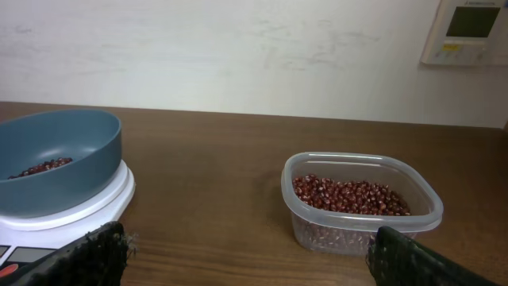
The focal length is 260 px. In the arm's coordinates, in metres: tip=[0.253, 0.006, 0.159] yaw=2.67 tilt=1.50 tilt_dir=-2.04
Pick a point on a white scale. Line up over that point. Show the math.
White scale: pixel (34, 235)
Going straight down, the gripper lands: below the picture
Offset right in the picture ~ -0.228 m
Offset up in the picture ~ 0.122 m
Picture right, in the arm's axes = (cos(yaw), sin(yaw)) = (cos(2.67), sin(2.67)) = (-0.891, 0.454)
Picture up, in the arm's axes = (-sin(yaw), cos(yaw)) = (-0.454, -0.891)
Move = offset right * picture right + offset up * picture up = -0.228 * (-0.891, 0.454) + 0.122 * (-0.454, -0.891) = (0.148, -0.212) m
New position = tip + move = (0.253, 0.006) + (0.148, -0.212) = (0.401, -0.206) m
Distance to move = sqrt(0.148**2 + (-0.212)**2) = 0.259 m
Lined up to begin with (within 0.02 m)? 0.259 >= 0.02, so no
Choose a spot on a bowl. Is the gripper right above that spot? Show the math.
Bowl: pixel (78, 134)
Going straight down, the gripper lands: below the picture
Offset right in the picture ~ -0.249 m
Offset up in the picture ~ 0.260 m
Picture right, in the arm's axes = (cos(yaw), sin(yaw)) = (cos(2.67), sin(2.67)) = (-0.891, 0.454)
Picture up, in the arm's axes = (-sin(yaw), cos(yaw)) = (-0.454, -0.891)
Move = offset right * picture right + offset up * picture up = -0.249 * (-0.891, 0.454) + 0.260 * (-0.454, -0.891) = (0.104, -0.345) m
New position = tip + move = (0.253, 0.006) + (0.104, -0.345) = (0.357, -0.339) m
Distance to move = sqrt(0.104**2 + (-0.345)**2) = 0.360 m
Lined up (within 0.02 m)? 0.360 >= 0.02, so no
